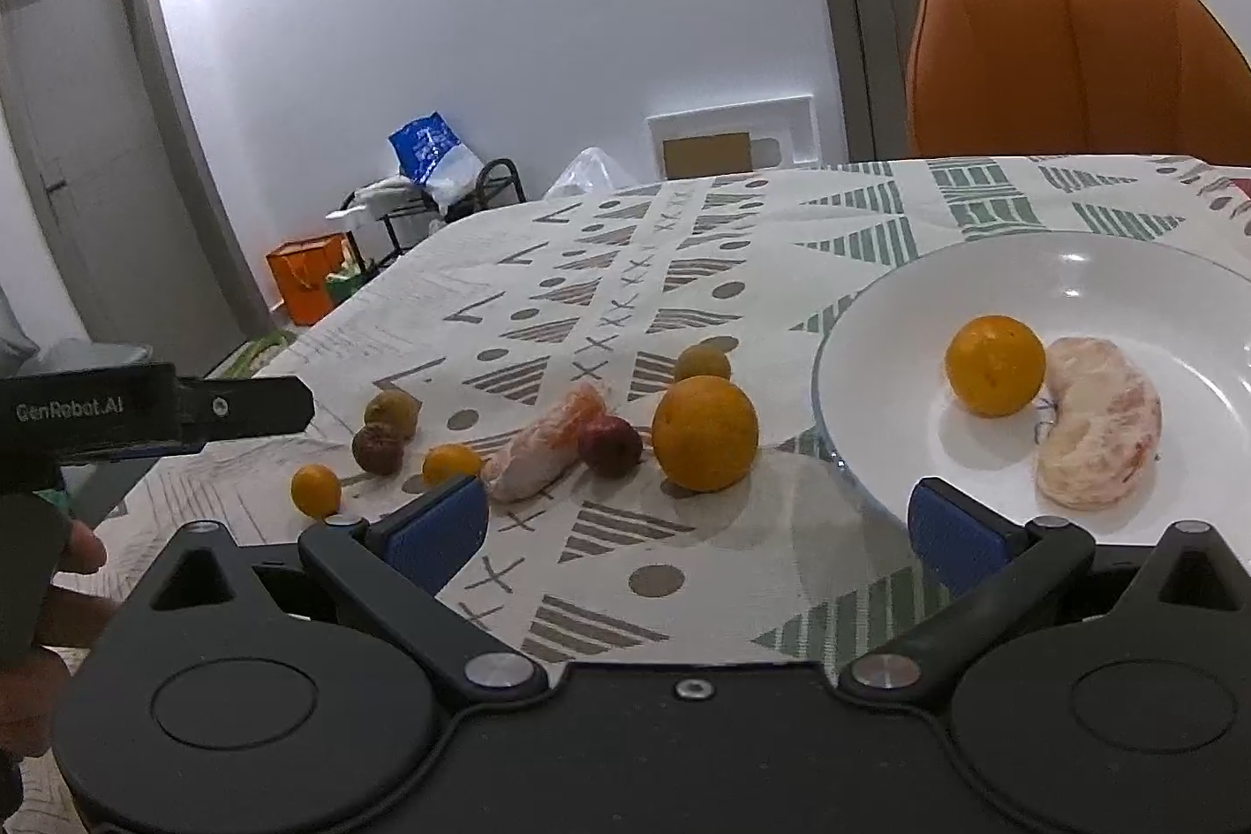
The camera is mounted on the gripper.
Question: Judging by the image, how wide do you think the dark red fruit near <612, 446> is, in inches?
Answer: 1.0 in

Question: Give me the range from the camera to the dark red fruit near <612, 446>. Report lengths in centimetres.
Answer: 25.6 cm

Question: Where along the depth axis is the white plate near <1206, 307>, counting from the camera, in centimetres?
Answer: 22.2 cm

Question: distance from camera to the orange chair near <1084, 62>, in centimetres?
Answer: 65.4 cm

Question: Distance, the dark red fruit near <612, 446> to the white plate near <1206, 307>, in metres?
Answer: 0.262 m

